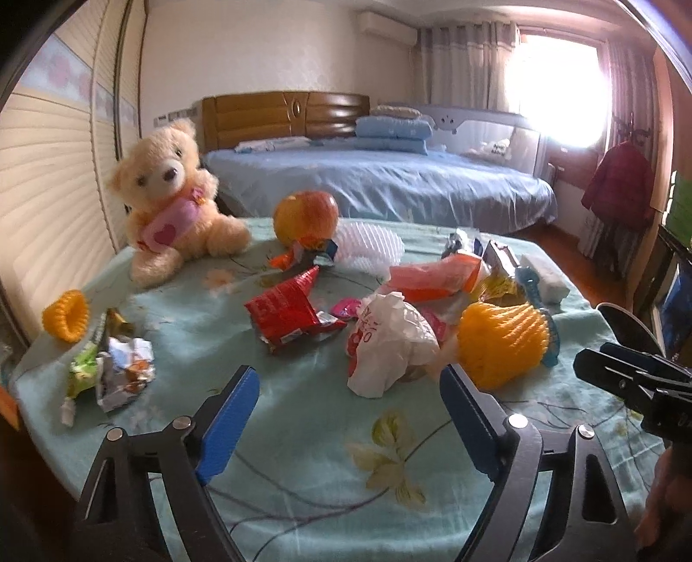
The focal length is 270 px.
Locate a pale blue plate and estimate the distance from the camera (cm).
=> There isn't a pale blue plate in this view.
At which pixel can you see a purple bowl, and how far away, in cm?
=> I don't see any purple bowl in this image.
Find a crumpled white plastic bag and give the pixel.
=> (389,341)
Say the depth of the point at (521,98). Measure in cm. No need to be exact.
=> 146 cm
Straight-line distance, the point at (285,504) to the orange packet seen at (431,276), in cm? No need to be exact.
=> 20 cm
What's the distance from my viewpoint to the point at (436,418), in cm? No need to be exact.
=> 14 cm
